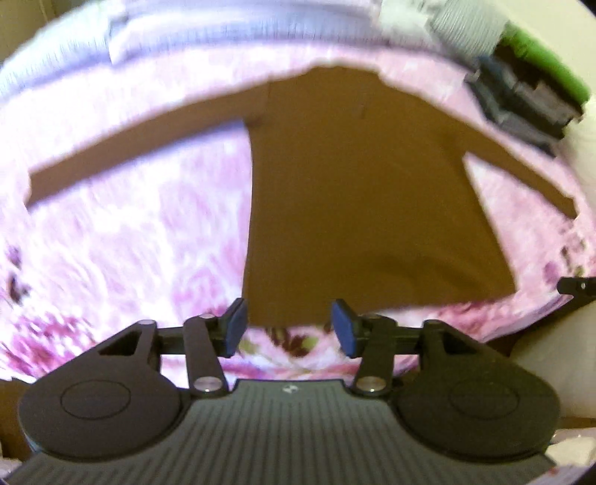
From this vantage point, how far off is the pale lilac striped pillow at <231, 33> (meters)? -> Around 0.581 m
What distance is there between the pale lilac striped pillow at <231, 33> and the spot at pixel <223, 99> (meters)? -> Around 0.337 m
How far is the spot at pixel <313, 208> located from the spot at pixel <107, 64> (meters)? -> Around 0.756 m
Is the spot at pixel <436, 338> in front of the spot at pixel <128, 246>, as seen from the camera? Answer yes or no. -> Yes
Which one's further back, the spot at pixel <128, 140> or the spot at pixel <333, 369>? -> The spot at pixel <128, 140>
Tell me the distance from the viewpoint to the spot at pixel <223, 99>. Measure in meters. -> Around 0.451 m
